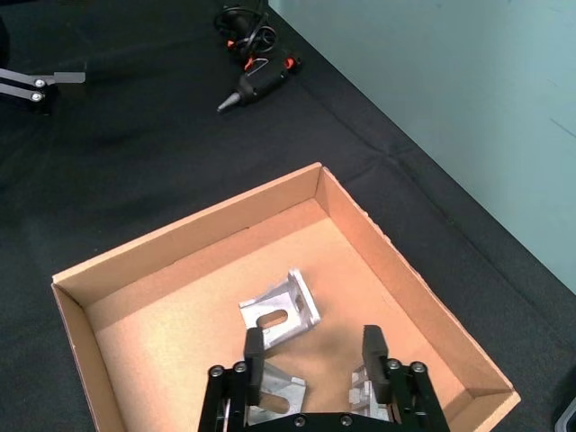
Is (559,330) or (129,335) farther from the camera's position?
(559,330)

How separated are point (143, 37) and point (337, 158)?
274 mm

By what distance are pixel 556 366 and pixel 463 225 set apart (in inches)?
4.75

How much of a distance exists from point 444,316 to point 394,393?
0.121 metres

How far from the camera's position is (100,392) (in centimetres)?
19.8

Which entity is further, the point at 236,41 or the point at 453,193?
the point at 236,41

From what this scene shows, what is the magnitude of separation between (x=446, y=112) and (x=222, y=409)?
2.084ft

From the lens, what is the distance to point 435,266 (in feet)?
0.936

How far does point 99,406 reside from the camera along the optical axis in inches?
7.44

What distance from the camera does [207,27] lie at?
0.432 m

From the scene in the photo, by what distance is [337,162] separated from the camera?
13.21 inches

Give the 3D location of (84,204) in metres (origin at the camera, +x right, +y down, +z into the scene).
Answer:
(-0.163, -0.010, 0.283)

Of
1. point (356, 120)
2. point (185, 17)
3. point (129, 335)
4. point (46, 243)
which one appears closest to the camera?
point (129, 335)

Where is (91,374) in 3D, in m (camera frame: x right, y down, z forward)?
(-0.110, 0.089, 0.197)

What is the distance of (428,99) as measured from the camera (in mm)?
642

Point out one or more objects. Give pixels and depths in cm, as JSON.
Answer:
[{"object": "box", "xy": [180, 237], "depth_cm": 24.7}, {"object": "angle iron", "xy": [279, 307], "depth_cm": 24.8}]

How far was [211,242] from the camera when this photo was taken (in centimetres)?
27.1

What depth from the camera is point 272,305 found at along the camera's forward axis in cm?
24.8
